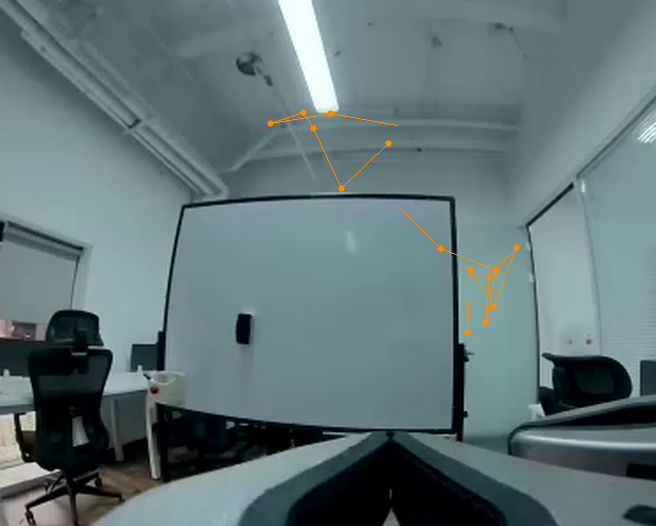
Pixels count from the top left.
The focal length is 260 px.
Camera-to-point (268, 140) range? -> 3.05 m
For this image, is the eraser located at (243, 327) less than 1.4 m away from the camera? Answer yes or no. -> Yes
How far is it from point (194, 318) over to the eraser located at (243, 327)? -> 0.25 m
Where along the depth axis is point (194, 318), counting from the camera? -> 1.05 m
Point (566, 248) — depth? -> 1.63 m
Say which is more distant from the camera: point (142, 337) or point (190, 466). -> Point (142, 337)
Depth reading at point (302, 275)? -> 0.99 m
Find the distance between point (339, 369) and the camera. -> 0.87 m
